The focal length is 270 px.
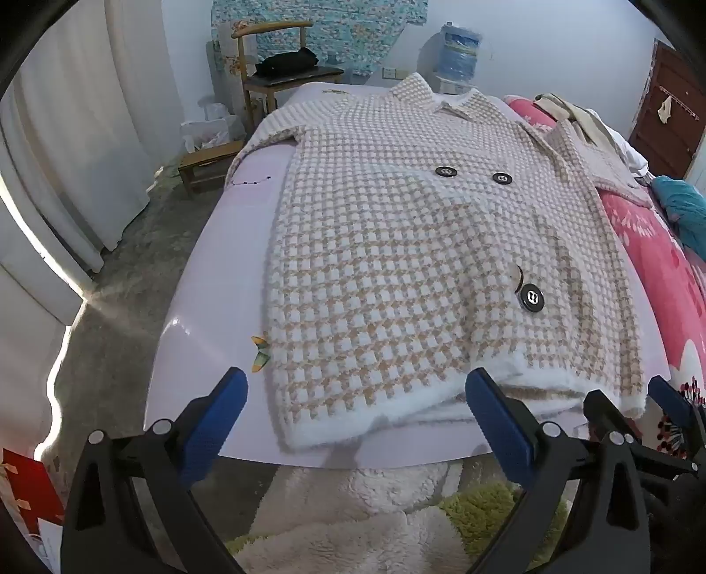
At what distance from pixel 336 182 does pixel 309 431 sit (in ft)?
0.793

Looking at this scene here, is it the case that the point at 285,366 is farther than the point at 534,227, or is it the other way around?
the point at 534,227

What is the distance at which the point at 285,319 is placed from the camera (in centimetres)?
19.2

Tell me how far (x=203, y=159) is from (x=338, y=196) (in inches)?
40.04

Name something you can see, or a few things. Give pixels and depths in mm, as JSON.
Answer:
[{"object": "lilac board", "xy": [221, 247], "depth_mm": 237}, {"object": "wooden chair", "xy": [285, 82], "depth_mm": 869}, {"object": "beige-and-white checked knit coat", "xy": [397, 247], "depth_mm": 232}]

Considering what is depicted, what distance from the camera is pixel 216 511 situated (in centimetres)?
45.2

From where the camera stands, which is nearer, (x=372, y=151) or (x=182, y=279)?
(x=182, y=279)

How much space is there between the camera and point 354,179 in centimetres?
28.0

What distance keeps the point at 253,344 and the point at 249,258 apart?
8.3 centimetres

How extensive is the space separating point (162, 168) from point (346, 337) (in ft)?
5.860

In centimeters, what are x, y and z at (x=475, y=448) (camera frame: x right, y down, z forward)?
(9.0, 11.1, 16.7)

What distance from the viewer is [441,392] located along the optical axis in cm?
16.6

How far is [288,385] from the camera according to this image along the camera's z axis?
0.168 metres

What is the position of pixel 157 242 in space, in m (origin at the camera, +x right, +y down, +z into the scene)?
(-0.818, -0.235, 0.892)

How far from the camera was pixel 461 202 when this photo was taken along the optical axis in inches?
9.44

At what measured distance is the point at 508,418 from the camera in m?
0.070

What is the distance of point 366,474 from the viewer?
0.526 feet

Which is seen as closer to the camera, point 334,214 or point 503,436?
point 503,436
